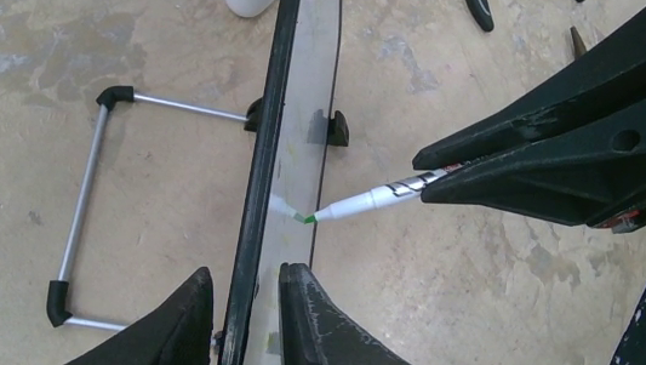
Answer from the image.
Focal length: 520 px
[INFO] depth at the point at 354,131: 39.3 cm
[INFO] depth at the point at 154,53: 36.0 cm
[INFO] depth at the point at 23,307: 28.6 cm
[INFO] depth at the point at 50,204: 30.8 cm
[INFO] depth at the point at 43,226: 30.3 cm
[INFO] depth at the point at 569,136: 21.2 cm
